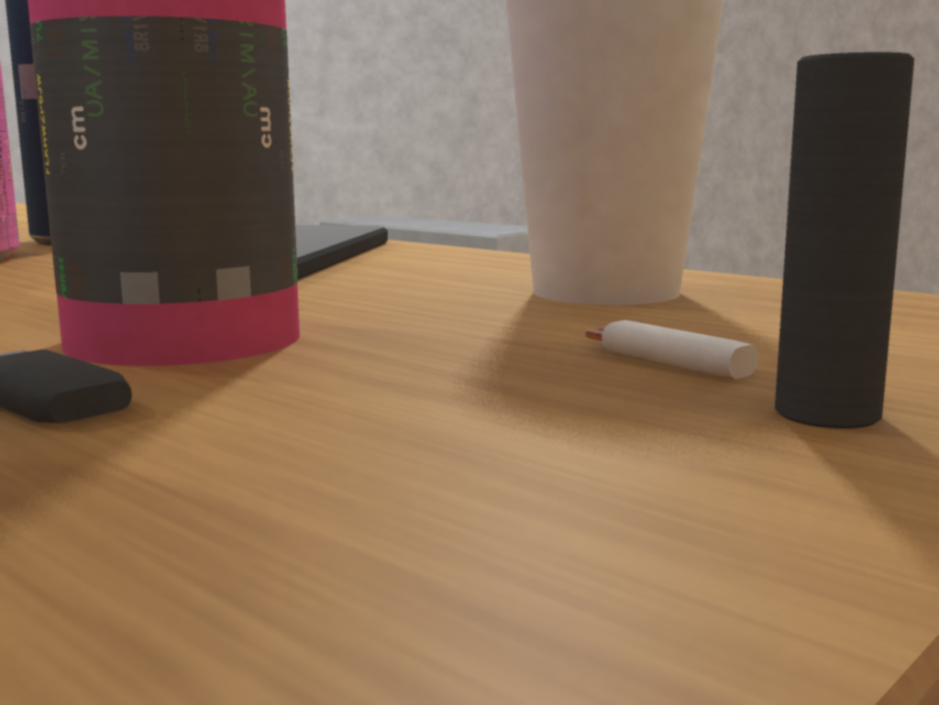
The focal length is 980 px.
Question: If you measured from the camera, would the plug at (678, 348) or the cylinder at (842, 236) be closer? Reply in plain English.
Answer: Between the plug at (678, 348) and the cylinder at (842, 236), the lens is nearest to the cylinder.

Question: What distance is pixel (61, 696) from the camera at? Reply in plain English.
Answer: Along the camera's viewing axis, pixel (61, 696) is 9.6 cm out.

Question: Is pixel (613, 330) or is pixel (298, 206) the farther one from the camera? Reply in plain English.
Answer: Comparing pixel (298, 206) and pixel (613, 330), the more distant object is pixel (298, 206).

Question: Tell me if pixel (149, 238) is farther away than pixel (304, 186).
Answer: No.

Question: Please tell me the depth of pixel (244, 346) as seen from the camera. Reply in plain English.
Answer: The camera sees pixel (244, 346) at a depth of 24.2 cm.

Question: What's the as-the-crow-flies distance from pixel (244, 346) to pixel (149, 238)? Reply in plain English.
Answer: Pixel (244, 346) and pixel (149, 238) are 3.4 cm apart.

